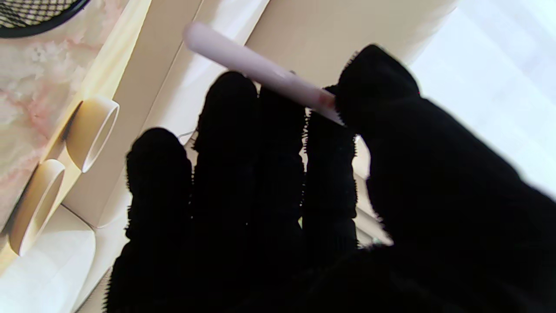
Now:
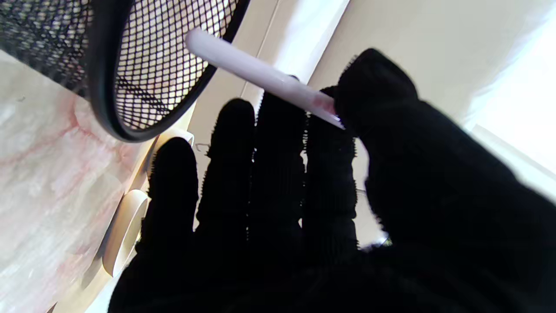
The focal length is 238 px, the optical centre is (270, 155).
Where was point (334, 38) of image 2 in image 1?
[263, 25]
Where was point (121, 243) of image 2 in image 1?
[31, 218]
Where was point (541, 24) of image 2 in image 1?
[432, 37]
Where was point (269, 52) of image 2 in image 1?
hidden
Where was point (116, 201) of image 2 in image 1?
[28, 170]
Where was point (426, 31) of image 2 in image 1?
[342, 30]
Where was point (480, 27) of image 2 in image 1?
[385, 33]
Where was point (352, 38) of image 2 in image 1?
[280, 27]
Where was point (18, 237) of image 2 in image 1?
out of view
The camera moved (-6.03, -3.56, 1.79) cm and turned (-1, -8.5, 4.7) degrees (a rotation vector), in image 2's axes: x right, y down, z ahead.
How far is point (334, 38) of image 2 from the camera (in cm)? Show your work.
In image 1: (263, 25)
Lens distortion: small
Corrected for the turn = (263, 25) rotated by (1, 8.5, -4.7) degrees = (288, 19)
Parallax in x = 288 − 334 = -46 px
Pixels from centre = 288 − 270 = 18 px
Depth = (focal length × move right − pixels from centre × move ahead) / parallax = (238 × (-6.03) − 18 × 1.79) / (-46) = (-1435.14 − 32.22) / (-46) = -1467.36 / (-46) = 31.9 cm
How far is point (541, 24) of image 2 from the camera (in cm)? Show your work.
In image 1: (432, 37)
Lens distortion: too large to triangulate
Depth ≈ 26.4 cm
